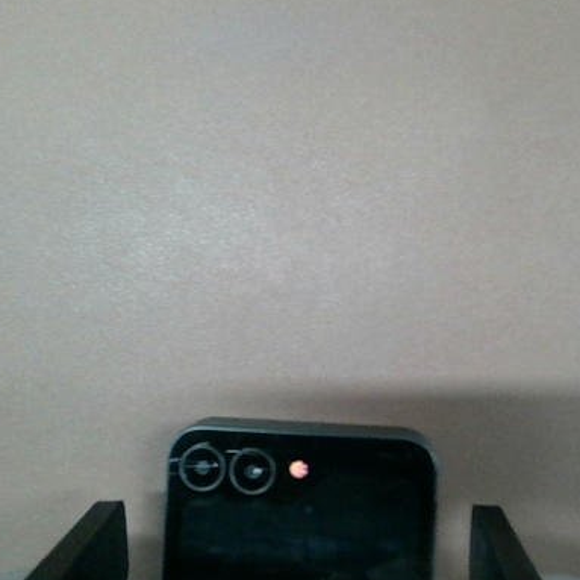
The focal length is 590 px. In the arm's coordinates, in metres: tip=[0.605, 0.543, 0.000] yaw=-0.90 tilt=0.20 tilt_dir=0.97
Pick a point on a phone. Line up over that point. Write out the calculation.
Phone: pixel (300, 523)
Spot straight below the gripper: (304, 520)
Gap right in the picture ~ 0.000 m
Gap up in the picture ~ 0.004 m
Picture right, in the arm's axes = (cos(yaw), sin(yaw)) = (cos(-0.90), sin(-0.90)) = (0.622, -0.783)
Picture up, in the arm's axes = (-sin(yaw), cos(yaw)) = (0.783, 0.622)
Move = gap right * picture right + gap up * picture up = 0.000 * (0.622, -0.783) + 0.004 * (0.783, 0.622) = (0.003, 0.002) m
New position = tip + move = (0.605, 0.543) + (0.003, 0.002) = (0.608, 0.545) m
Distance to move = sqrt(0.003**2 + 0.002**2) = 0.004 m
Lined up before moving (within 0.02 m)? 0.004 < 0.02, so yes
